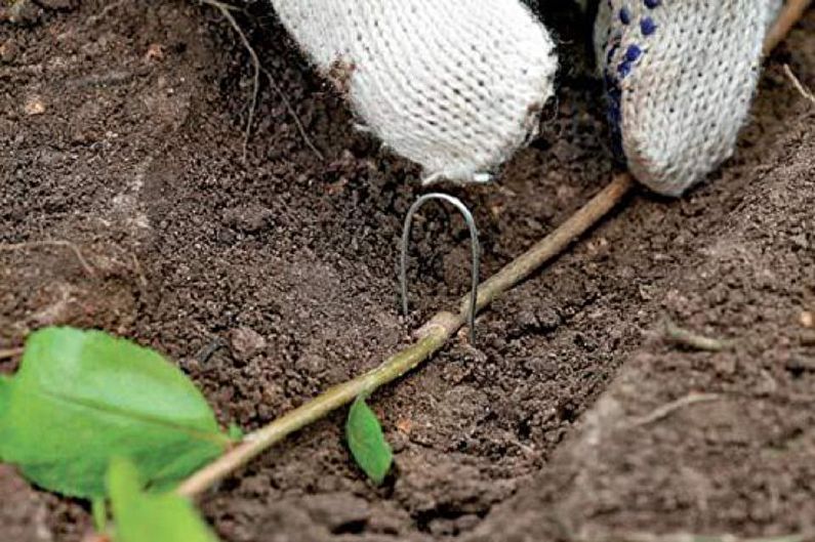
The true width of the green leaf seen at (368, 442) is 0.7cm.
The length of the green leaf seen at (368, 442) is about 1.7cm.
The u-shaped wire pin is roughly 1.8cm across.
The u-shaped wire pin is at a depth of 39.3cm.
